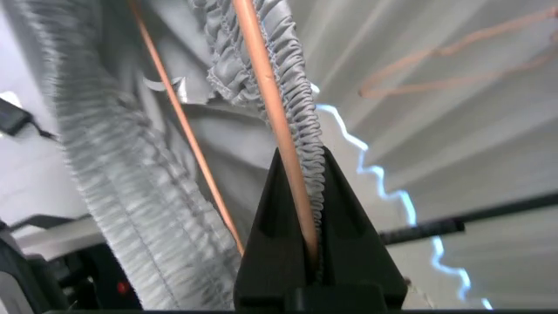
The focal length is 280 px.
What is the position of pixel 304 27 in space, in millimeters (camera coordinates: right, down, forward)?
(138, -634, 1374)

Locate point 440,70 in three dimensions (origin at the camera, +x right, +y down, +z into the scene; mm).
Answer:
(578, -306, 982)

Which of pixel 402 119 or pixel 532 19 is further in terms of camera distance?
pixel 402 119

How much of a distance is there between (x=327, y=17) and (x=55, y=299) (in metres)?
1.308

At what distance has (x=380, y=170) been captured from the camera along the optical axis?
4.608 ft

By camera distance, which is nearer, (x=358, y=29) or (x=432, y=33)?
(x=432, y=33)

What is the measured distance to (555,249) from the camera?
0.927 meters

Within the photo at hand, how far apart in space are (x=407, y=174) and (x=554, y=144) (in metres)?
0.516

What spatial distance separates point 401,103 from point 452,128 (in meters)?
0.221

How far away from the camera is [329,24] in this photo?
1262mm

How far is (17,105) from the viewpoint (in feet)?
3.384

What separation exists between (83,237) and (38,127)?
0.557m

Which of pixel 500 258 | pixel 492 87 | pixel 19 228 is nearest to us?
pixel 19 228

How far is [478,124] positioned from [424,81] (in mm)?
239

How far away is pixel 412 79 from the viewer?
107.8cm

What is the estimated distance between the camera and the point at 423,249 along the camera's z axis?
4.396ft

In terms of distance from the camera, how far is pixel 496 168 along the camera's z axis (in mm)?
986

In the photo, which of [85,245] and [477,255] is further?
[477,255]

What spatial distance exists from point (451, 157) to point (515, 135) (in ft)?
0.750

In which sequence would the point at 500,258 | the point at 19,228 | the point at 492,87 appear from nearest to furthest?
the point at 19,228 < the point at 492,87 < the point at 500,258

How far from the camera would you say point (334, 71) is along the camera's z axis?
1.351 meters

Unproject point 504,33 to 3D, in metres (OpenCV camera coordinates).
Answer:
(0.657, -0.356, 0.800)

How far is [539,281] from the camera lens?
101.8 centimetres
